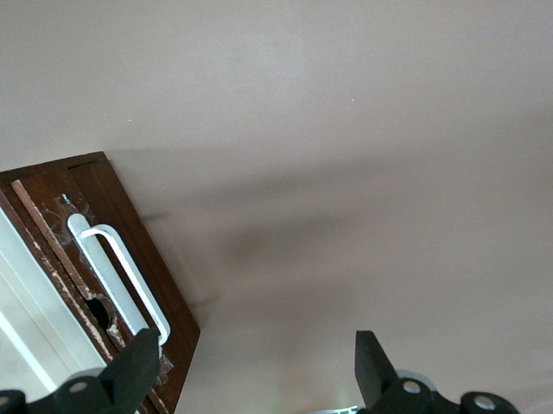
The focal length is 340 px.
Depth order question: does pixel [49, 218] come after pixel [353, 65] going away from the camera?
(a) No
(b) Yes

a

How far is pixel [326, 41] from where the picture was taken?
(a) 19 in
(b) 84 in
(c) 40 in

a

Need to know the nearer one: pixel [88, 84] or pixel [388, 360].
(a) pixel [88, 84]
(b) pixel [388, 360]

b

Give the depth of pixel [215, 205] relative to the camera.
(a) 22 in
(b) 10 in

a

